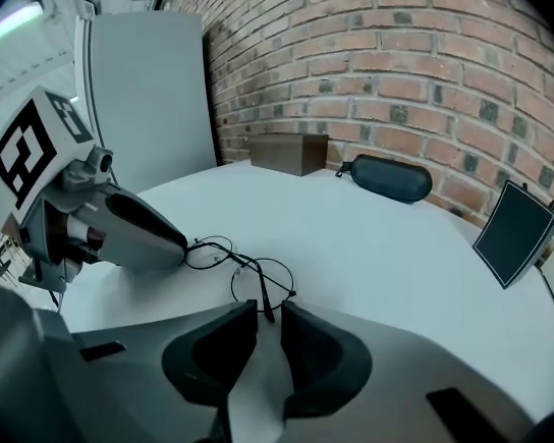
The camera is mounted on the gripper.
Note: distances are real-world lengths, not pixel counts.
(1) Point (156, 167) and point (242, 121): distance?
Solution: Roughly 42.8 cm.
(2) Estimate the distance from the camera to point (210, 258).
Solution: Roughly 16.4 cm.
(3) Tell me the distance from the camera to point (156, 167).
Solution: Roughly 54.2 cm.
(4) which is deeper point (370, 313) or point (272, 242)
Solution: Point (272, 242).
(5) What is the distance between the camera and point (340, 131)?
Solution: Roughly 36.1 cm.
